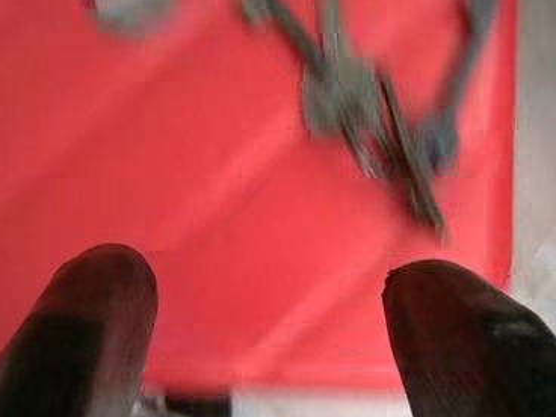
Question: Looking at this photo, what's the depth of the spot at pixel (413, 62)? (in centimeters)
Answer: I'd say 20.0 cm.

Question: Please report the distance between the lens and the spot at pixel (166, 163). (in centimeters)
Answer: It's 19.6 cm away.

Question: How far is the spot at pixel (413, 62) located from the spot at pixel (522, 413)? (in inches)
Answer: Just about 6.1 in.

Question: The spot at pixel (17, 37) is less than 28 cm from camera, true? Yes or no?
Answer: Yes

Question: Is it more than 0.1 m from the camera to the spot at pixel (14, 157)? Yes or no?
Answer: Yes

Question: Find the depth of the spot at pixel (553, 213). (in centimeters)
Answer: Around 66.1 cm.

